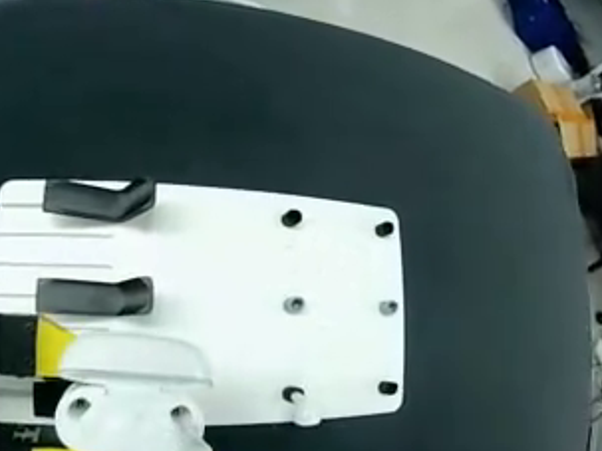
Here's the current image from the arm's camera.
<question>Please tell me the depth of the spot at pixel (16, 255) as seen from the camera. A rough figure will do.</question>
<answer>22 centimetres</answer>
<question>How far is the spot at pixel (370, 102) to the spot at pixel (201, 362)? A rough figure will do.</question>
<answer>32 centimetres</answer>
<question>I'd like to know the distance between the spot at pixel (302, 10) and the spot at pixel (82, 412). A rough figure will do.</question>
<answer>162 centimetres</answer>
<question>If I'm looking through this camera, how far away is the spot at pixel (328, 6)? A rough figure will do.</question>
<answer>153 centimetres</answer>
